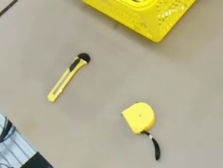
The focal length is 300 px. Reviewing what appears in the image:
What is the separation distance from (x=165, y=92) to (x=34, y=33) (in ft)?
1.401

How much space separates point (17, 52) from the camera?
2.756 ft

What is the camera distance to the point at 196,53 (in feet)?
2.181

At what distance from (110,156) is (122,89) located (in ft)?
0.508

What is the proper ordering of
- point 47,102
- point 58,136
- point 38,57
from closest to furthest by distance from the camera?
1. point 58,136
2. point 47,102
3. point 38,57

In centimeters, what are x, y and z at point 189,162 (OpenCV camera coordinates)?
(15.1, 15.6, 57.1)

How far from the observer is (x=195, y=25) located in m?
0.696

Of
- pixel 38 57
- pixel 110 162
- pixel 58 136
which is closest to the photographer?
pixel 110 162

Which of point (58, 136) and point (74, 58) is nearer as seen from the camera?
point (58, 136)

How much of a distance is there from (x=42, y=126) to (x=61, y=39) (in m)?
0.240

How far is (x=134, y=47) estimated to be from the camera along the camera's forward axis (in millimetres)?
722

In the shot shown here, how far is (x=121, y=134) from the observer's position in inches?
25.24

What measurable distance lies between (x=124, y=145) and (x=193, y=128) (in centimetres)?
14.9

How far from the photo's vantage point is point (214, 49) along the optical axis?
0.653 metres

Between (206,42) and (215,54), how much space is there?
0.039 metres

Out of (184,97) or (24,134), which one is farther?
(24,134)

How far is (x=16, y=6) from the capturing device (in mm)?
933

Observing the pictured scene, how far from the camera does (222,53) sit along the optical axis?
643mm

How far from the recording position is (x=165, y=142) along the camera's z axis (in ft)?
1.982

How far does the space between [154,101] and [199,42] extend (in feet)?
0.574

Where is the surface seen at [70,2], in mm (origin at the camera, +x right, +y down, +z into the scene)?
(-121, -233, 854)

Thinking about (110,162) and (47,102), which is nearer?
(110,162)

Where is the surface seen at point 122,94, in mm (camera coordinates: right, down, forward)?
(24, 22, 681)
